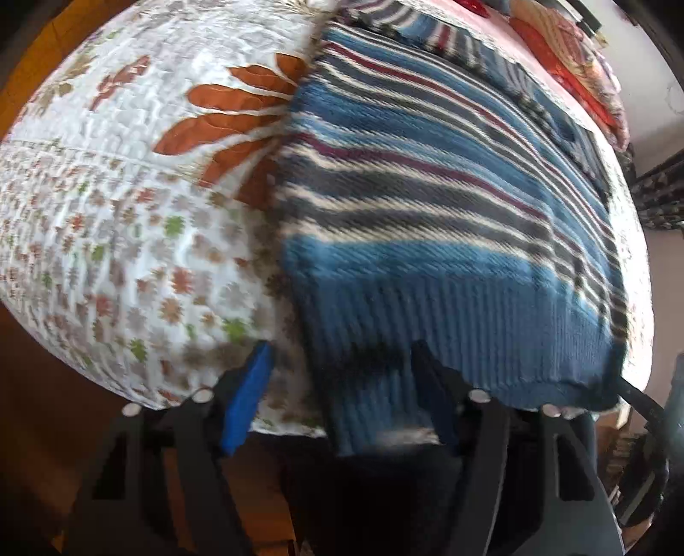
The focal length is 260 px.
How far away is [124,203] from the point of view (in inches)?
4.54

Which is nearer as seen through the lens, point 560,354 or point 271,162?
point 271,162

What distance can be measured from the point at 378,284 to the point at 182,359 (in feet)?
0.353

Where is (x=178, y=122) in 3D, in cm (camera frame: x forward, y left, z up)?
(13.4, 11.7, 11.3)

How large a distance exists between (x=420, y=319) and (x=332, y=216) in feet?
0.234

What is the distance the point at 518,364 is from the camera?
15.3 cm

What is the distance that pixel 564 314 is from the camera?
181 mm

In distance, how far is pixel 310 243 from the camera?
4.73 inches

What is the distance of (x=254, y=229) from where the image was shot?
0.438 feet

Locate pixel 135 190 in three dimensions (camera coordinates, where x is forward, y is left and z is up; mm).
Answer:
(120, 132, 58)

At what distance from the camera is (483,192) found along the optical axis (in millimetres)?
172

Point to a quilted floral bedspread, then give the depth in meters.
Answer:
[128, 192], 0.119 meters

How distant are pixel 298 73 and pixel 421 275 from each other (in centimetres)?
18.5

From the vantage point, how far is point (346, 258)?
0.427 ft

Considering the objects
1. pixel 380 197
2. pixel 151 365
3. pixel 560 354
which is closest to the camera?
pixel 151 365

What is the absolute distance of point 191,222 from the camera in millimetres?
124

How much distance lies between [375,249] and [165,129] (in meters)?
0.170

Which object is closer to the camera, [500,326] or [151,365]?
[151,365]
